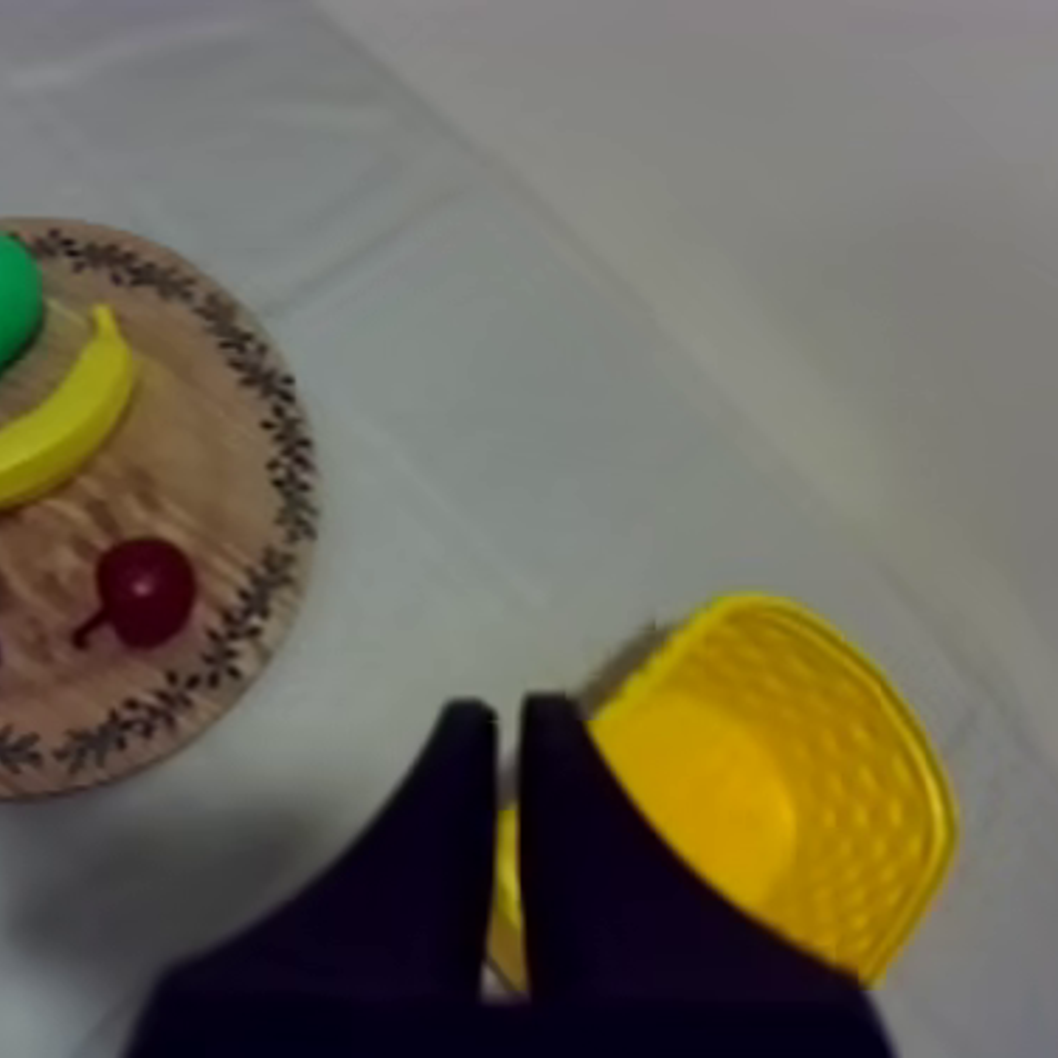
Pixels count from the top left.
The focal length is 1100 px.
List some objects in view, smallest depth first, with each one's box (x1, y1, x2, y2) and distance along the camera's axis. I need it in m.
1. red toy cherry: [73, 537, 197, 647]; 0.454 m
2. yellow plastic basket: [490, 594, 954, 988]; 0.578 m

